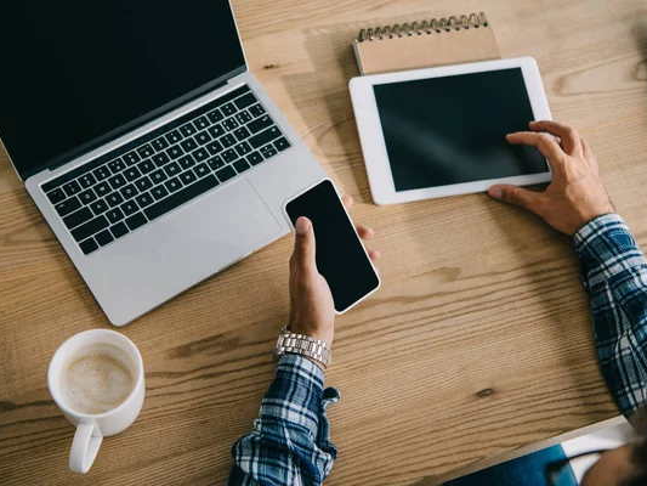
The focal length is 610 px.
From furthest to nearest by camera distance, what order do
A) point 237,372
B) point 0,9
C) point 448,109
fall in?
1. point 448,109
2. point 237,372
3. point 0,9

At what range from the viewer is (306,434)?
0.72m

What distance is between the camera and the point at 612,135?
95cm

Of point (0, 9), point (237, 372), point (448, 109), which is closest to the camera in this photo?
point (0, 9)

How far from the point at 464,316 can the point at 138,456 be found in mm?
445

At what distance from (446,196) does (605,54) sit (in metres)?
0.40

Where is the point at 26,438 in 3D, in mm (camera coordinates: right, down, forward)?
(-348, 228, 711)

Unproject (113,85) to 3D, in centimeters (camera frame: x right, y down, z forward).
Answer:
(-27, -20, 78)

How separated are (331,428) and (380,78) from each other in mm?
515

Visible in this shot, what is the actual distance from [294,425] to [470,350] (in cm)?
25

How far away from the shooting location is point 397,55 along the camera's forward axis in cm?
95

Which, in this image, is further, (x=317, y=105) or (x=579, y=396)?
(x=317, y=105)

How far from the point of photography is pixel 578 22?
1.04 m

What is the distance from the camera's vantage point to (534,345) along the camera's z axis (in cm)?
81

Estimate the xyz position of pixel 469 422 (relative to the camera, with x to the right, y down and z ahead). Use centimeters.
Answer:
(18, 22, 76)

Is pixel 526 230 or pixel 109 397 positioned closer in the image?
pixel 109 397

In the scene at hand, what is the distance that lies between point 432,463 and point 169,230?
1.45 feet

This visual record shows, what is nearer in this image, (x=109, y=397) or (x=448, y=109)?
(x=109, y=397)

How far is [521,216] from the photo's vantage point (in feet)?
2.89

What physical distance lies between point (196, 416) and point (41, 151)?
0.39m

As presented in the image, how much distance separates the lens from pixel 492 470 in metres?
1.09

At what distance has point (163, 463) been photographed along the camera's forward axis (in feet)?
2.34

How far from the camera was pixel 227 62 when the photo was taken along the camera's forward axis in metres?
0.86
